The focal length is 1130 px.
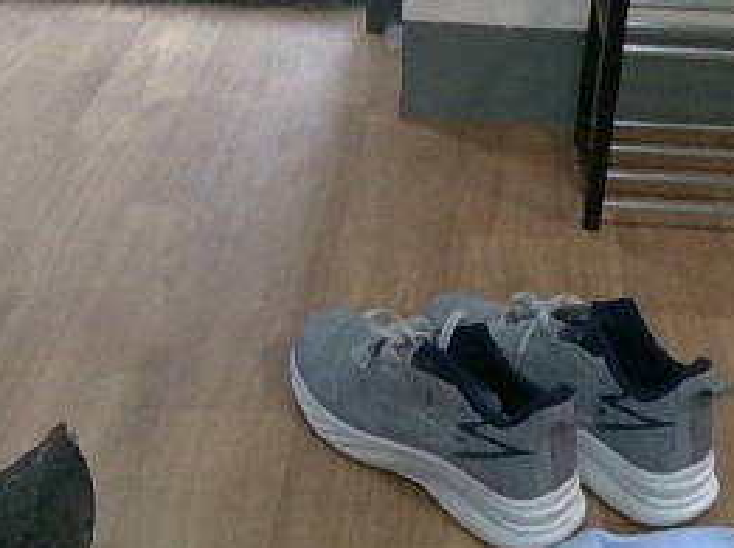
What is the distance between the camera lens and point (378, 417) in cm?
77.6

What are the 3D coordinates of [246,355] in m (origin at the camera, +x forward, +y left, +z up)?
(0.921, 0.097, -0.066)

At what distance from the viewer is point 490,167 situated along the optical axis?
3.914 feet

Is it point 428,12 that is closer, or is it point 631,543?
point 631,543

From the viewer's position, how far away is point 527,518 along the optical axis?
0.723 meters

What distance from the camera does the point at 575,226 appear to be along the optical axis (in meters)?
1.083

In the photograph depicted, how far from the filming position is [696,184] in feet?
3.789

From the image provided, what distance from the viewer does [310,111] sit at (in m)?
1.324

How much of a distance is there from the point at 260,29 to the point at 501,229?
637 millimetres

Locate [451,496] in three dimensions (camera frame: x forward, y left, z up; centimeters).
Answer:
(74.7, -5.7, -14.7)

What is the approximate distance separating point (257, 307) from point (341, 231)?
5.69 inches

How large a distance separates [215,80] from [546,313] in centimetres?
73.1

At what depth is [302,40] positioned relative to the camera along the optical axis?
4.998 ft

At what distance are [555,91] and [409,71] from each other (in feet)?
0.550

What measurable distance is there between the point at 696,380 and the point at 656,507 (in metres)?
0.094

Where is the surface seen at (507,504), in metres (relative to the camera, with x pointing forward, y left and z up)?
(0.726, -0.092, -0.149)

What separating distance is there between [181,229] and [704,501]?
0.572 m

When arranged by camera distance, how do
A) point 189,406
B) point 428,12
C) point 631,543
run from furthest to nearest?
point 428,12
point 189,406
point 631,543

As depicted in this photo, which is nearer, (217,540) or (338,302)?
(217,540)

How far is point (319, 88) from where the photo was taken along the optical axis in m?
1.381

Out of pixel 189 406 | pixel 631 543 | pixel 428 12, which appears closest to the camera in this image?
pixel 631 543

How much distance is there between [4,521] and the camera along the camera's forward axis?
8.8cm

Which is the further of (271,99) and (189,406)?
(271,99)
